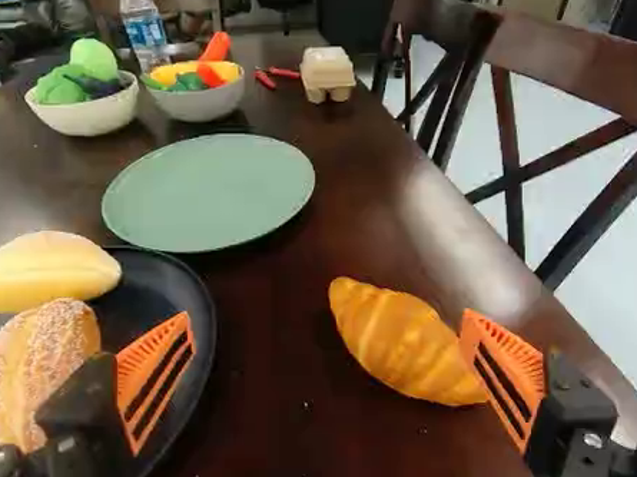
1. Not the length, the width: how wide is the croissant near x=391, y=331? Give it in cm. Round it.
6
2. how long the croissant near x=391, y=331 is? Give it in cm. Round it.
13
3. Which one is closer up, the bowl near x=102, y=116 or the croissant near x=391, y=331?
croissant
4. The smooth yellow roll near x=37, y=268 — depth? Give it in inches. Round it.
10
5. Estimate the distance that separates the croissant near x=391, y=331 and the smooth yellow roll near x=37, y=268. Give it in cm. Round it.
27
